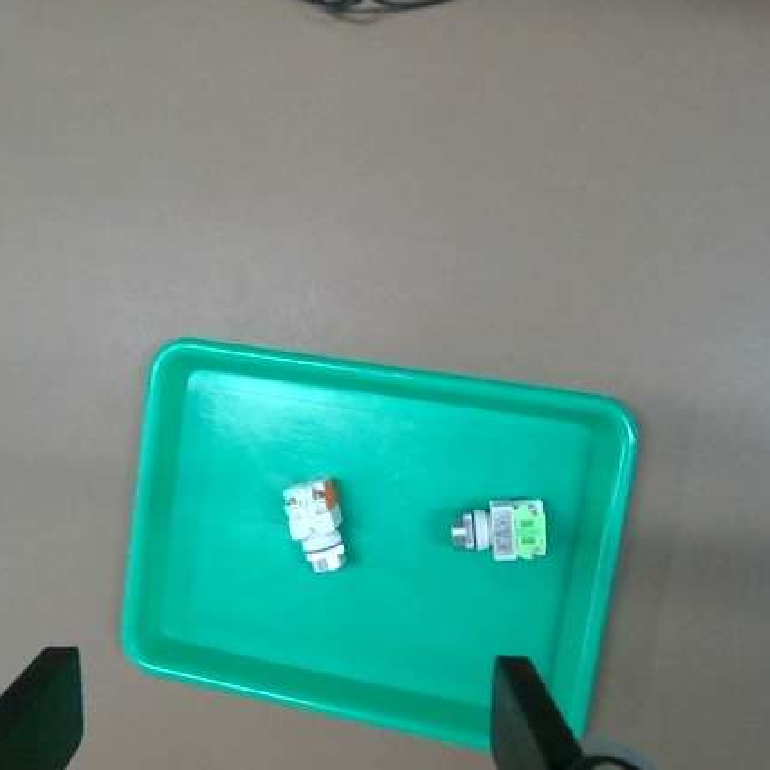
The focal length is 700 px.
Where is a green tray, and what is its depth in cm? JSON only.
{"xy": [388, 641], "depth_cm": 51.5}
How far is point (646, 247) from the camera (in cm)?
46.4
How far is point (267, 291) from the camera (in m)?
0.51
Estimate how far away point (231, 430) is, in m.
0.52
